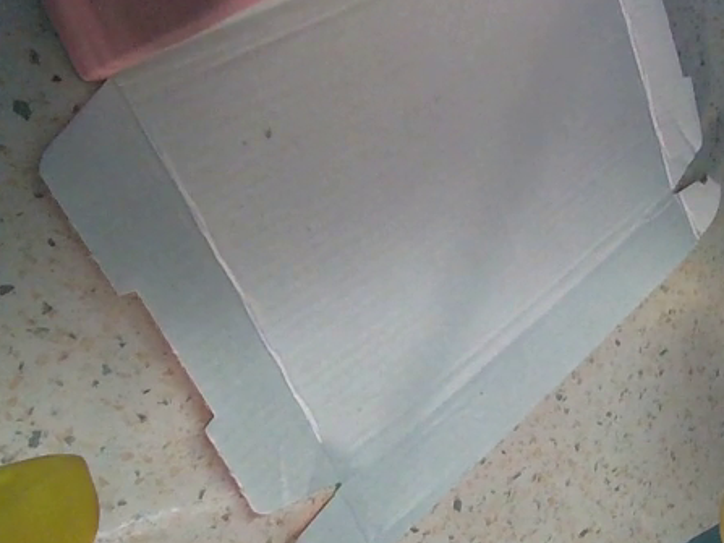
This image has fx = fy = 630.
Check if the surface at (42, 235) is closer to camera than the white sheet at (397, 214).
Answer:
yes
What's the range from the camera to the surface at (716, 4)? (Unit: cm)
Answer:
27.6 cm
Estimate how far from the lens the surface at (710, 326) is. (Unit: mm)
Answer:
293 mm
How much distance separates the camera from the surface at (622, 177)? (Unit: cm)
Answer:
25.0 cm
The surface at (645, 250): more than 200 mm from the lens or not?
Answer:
yes
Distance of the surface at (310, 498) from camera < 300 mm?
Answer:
yes
